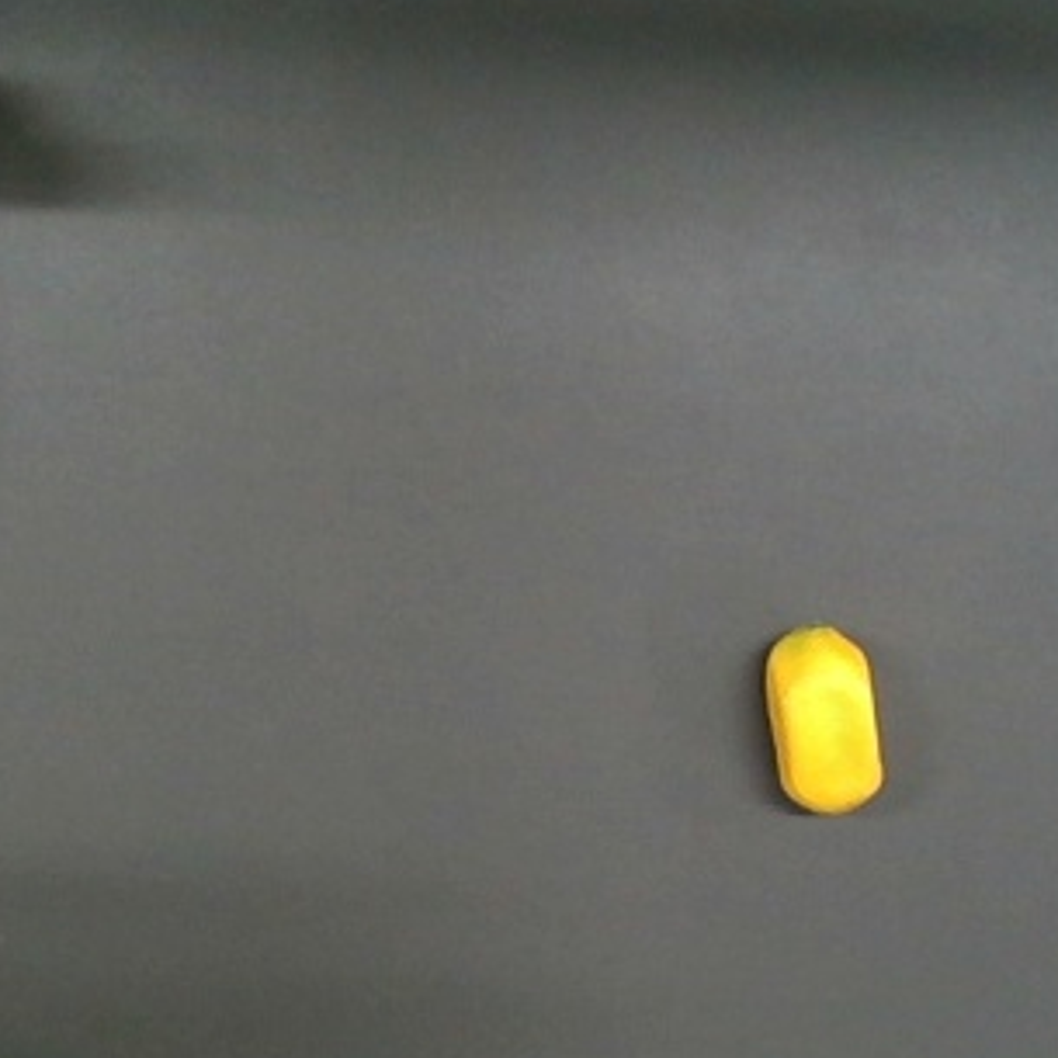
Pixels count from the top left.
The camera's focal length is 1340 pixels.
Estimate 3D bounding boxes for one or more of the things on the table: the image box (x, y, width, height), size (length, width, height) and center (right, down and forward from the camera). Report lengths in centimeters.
1. yellow block: [767, 624, 118, 191], [8.0, 4.4, 4.6], [12.6, 8.2, 58.0] cm

